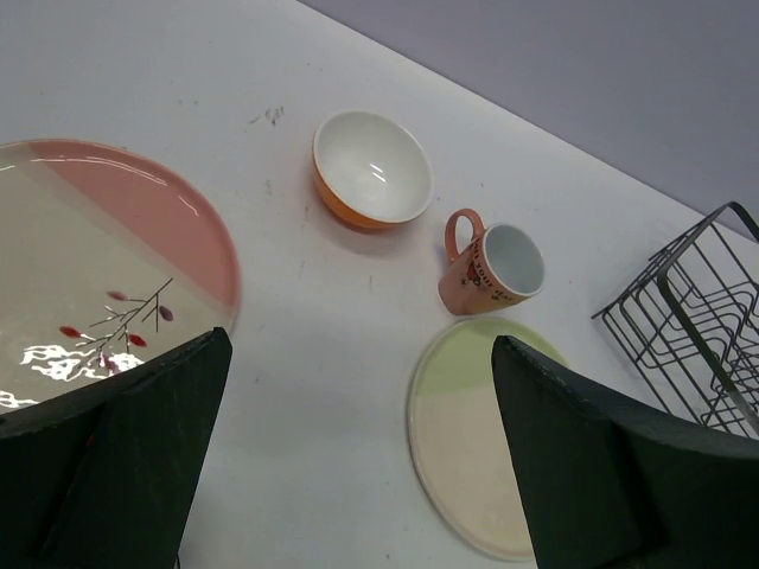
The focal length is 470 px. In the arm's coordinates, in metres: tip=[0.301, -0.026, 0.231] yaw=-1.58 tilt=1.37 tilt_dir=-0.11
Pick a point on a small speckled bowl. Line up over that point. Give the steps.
Small speckled bowl: at (372, 172)
Going straight down, the gripper lands at: (233, 434)
Error right in the image ≈ 0.091 m
Error up in the image ≈ 0.250 m
Image right, in the arm's axes = (cos(yaw), sin(yaw)) = (cos(-1.58), sin(-1.58)) = (-0.009, -1.000)
Image up, in the arm's axes = (-sin(yaw), cos(yaw)) = (1.000, -0.009)
Move = error right × image right + error up × image up = 0.091 × (-0.009, -1.000) + 0.250 × (1.000, -0.009) = (0.249, -0.093) m
Target = tip + move = (0.301, -0.026) + (0.249, -0.093) = (0.550, -0.119) m
Length of the move = √(0.249² + (-0.093)²) = 0.266 m
Already lined up (within 0.02 m)? 0.266 ≥ 0.02, so no
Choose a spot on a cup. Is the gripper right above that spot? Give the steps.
Cup: at (483, 285)
Going straight down, the gripper lands at: (233, 434)
Error right in the image ≈ 0.172 m
Error up in the image ≈ 0.125 m
Image right, in the arm's axes = (cos(yaw), sin(yaw)) = (cos(-1.58), sin(-1.58)) = (-0.009, -1.000)
Image up, in the arm's axes = (-sin(yaw), cos(yaw)) = (1.000, -0.009)
Move = error right × image right + error up × image up = 0.172 × (-0.009, -1.000) + 0.125 × (1.000, -0.009) = (0.123, -0.173) m
Target = tip + move = (0.301, -0.026) + (0.123, -0.173) = (0.424, -0.199) m
Length of the move = √(0.123² + (-0.173)²) = 0.212 m
Lined up (within 0.02 m)? 0.212 ≥ 0.02, so no
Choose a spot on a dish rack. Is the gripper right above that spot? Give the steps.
Dish rack: at (683, 320)
Going straight down, the gripper lands at: (233, 434)
Error right in the image ≈ 0.372 m
Error up in the image ≈ 0.116 m
Image right, in the arm's axes = (cos(yaw), sin(yaw)) = (cos(-1.58), sin(-1.58)) = (-0.009, -1.000)
Image up, in the arm's axes = (-sin(yaw), cos(yaw)) = (1.000, -0.009)
Move = error right × image right + error up × image up = 0.372 × (-0.009, -1.000) + 0.116 × (1.000, -0.009) = (0.113, -0.373) m
Target = tip + move = (0.301, -0.026) + (0.113, -0.373) = (0.414, -0.399) m
Length of the move = √(0.113² + (-0.373)²) = 0.390 m
Lined up (within 0.02 m)? 0.390 ≥ 0.02, so no
